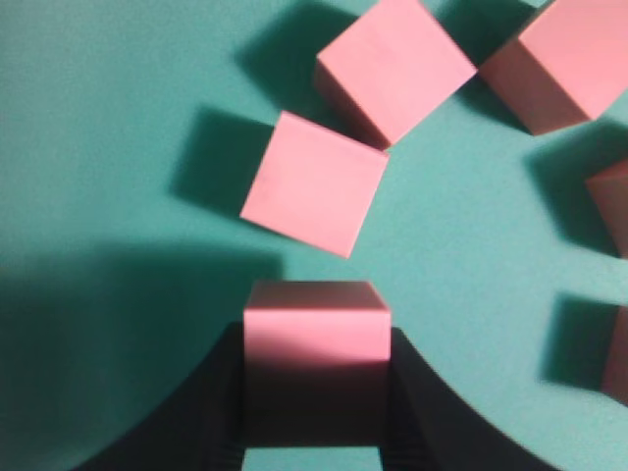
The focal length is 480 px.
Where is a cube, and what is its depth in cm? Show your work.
Location: (393, 66)
Opposite edges: (340, 112), (440, 26)
Size in the image = √((440 - 340)² + (112 - 26)²) = 132 px
Physical size ≈ 3.5 cm
Distance = focal length × physical size / size in the image = 480 × 3.5 / 132 = 12.7 cm
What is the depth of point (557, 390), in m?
0.16
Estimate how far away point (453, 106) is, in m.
0.16
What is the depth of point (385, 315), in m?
0.10
